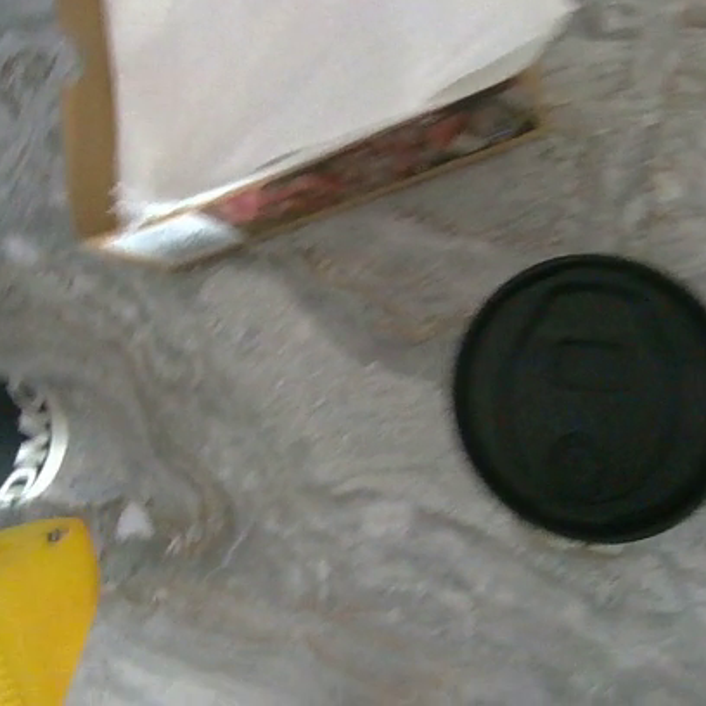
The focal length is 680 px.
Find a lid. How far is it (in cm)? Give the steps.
Pixel: (597, 395)
Edge pixels: (493, 293), (702, 502)
Size in the image = sqrt((702 - 493)^2 + (502 - 293)^2) = 296 px
Real size ≈ 8.5 cm
Distance = focal length * real size / size in the image = 680 * 8.5 / 296 = 19.5 cm
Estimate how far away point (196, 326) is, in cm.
33.9
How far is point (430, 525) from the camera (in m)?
0.28
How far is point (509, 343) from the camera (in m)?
0.21
